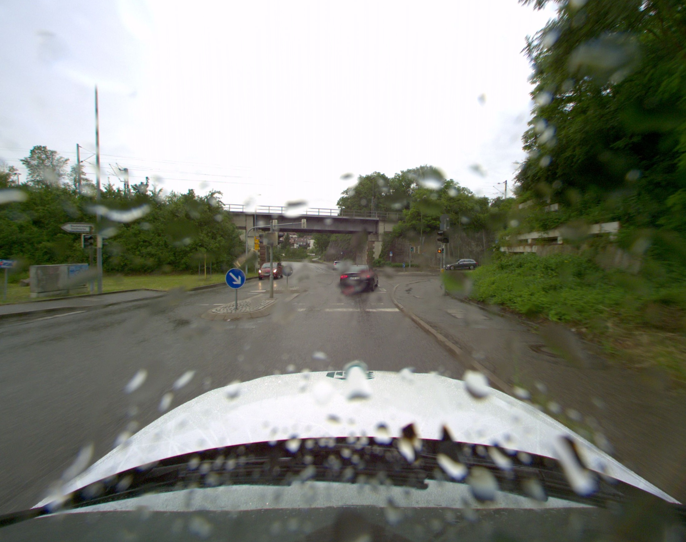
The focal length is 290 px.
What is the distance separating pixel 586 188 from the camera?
1079cm

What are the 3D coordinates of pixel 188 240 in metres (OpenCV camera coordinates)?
(-17.04, -3.33, 31.80)

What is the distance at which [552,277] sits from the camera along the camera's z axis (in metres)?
8.36

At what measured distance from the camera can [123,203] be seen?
34.0 metres

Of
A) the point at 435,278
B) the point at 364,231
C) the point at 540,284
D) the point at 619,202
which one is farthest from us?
the point at 364,231

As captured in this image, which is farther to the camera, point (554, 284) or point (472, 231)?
point (472, 231)

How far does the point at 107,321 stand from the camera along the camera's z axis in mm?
8123

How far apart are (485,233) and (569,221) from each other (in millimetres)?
36950

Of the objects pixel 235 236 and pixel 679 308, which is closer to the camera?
pixel 679 308

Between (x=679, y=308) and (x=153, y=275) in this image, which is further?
(x=153, y=275)

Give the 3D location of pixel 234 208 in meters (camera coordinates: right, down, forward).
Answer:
(-16.27, -9.30, 43.05)

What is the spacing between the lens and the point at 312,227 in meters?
46.9

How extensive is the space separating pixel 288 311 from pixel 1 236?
31.5 m

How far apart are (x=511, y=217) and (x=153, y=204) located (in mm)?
39340

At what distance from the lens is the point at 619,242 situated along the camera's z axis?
740cm

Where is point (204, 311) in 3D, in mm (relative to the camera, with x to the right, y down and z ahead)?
(-3903, 1122, 8171)

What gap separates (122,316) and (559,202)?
1594 cm

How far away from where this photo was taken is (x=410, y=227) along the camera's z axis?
147ft

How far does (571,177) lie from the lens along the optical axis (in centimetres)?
999

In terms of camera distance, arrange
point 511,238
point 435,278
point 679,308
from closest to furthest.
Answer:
1. point 679,308
2. point 511,238
3. point 435,278

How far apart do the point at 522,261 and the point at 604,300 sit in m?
6.15

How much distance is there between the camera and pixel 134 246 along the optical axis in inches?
1109

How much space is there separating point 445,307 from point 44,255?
34.4 m
